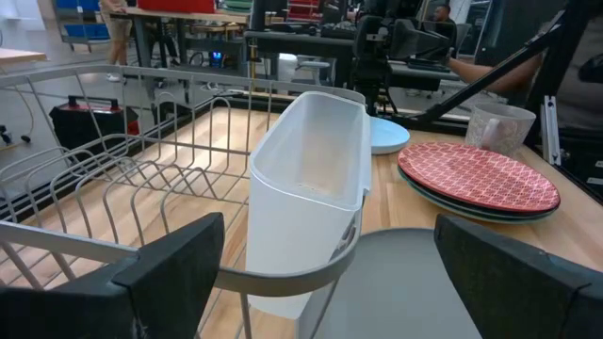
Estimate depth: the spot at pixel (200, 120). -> The depth is 65.6 centimeters.
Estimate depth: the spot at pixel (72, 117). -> The depth is 198.3 centimeters.
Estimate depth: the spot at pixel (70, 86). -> The depth is 349.0 centimeters.
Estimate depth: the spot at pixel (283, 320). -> The depth is 24.4 centimeters.
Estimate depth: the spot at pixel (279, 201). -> The depth is 14.8 centimeters.
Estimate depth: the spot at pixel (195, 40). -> The depth is 334.3 centimeters.
